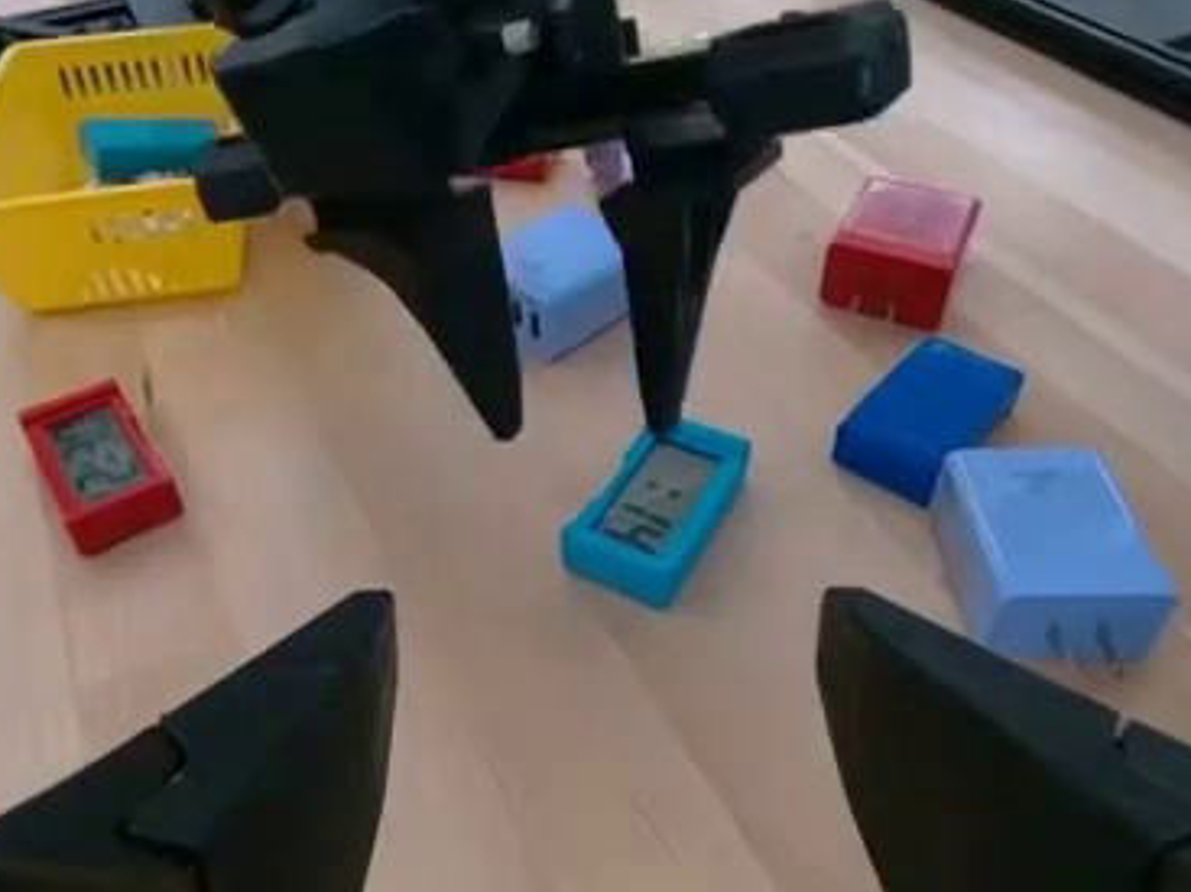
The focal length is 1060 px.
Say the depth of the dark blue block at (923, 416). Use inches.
Roughly 13.0 inches.
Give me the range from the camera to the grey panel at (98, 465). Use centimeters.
Roughly 34.0 centimeters.
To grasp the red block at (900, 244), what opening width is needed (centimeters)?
Roughly 4.5 centimeters.
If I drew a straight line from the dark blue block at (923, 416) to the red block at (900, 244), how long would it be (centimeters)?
Roughly 8.2 centimeters.
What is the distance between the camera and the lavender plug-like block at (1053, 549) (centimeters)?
Roughly 27.7 centimeters.
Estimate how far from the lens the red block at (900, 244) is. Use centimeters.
Roughly 38.1 centimeters.
